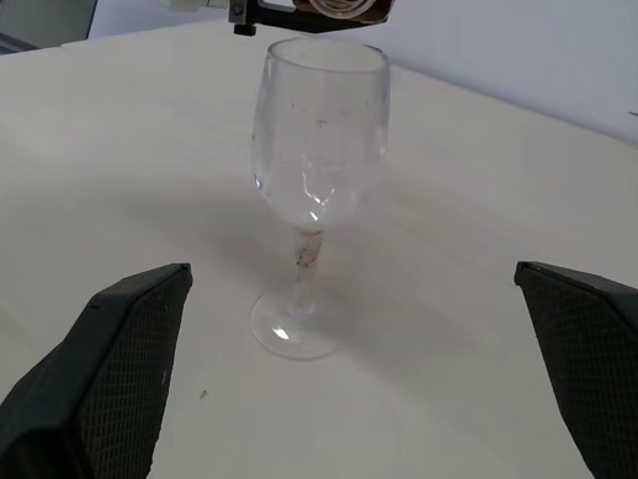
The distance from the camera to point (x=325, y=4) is 24.4 cm.
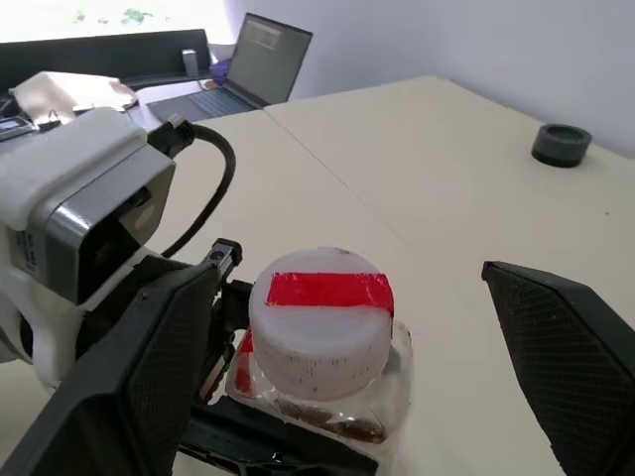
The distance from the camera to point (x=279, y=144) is 58.2 cm.
